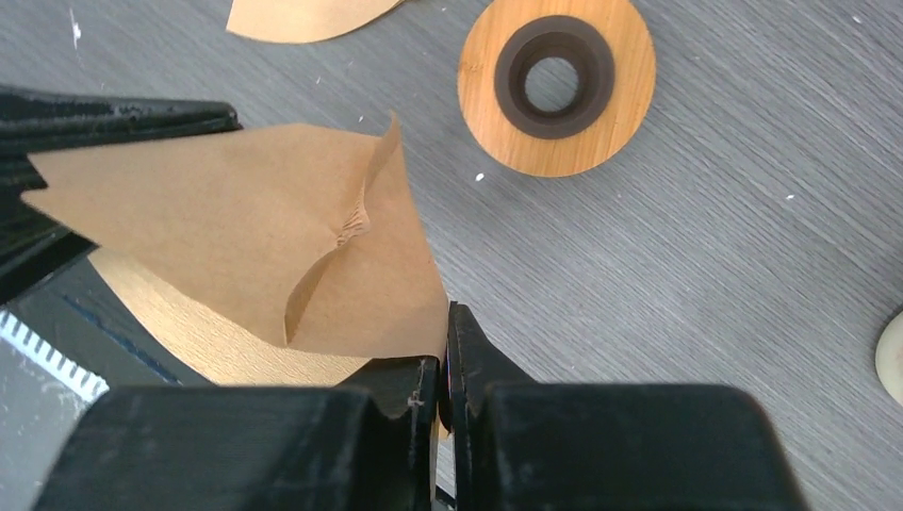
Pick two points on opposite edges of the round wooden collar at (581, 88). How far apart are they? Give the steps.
Physical span ≈ 9.9 cm
Edge pixels: (458, 88), (653, 88)
Span in pixels = 653 − 458 = 195 px
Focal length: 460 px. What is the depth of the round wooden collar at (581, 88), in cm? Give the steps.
Depth = focal length × physical span ÷ span in pixels = 460 × 9.9 ÷ 195 = 23.4 cm
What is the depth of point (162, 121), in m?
0.106
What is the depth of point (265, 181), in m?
0.112
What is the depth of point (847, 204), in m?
0.250
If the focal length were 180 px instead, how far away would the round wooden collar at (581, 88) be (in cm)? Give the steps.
Depth = focal length × physical span ÷ span in pixels = 180 × 9.9 ÷ 195 = 9.1 cm
